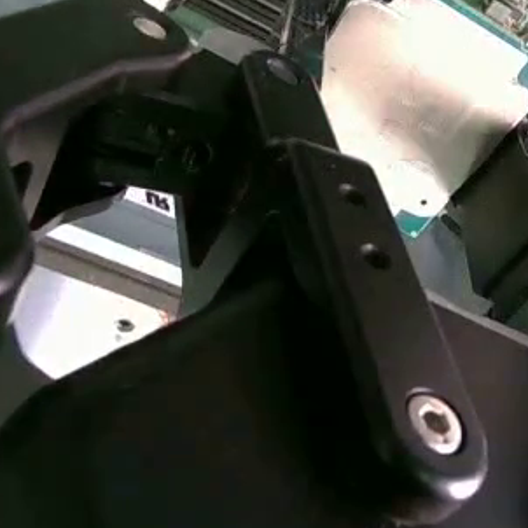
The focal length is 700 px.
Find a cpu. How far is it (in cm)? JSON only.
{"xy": [416, 107], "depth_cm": 14.9}
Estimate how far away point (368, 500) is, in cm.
6.7
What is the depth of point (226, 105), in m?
0.111
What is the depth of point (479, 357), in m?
0.092
